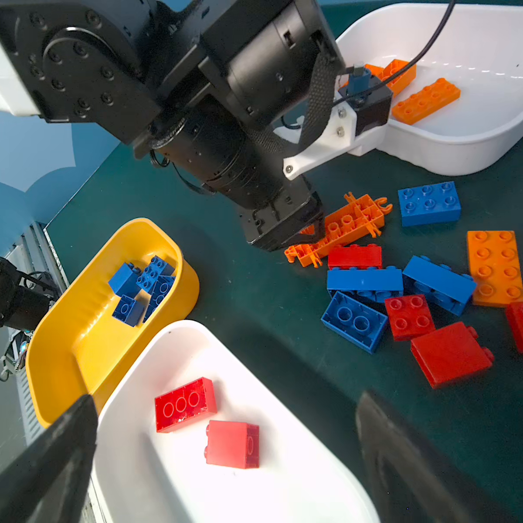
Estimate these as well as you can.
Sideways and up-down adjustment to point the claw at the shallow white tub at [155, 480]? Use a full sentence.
Centering the claw on the shallow white tub at [155, 480] means moving it 6.3 centimetres to the left and 25.3 centimetres down.
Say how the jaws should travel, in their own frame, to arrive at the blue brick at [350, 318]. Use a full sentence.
You'd move 12.3 centimetres to the right, 9.6 centimetres down and 14.8 centimetres forward.
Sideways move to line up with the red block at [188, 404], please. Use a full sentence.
Lining my fingers up with the red block at [188, 404] takes a sideways move of 3.1 centimetres to the left.
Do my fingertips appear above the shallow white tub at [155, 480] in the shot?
Yes.
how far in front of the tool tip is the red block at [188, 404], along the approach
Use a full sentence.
In the gripper's forward direction, the gap from the tips to the red block at [188, 404] measures 13.9 centimetres.
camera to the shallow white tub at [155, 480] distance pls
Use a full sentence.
The shallow white tub at [155, 480] appears at a camera distance of 29.9 centimetres.
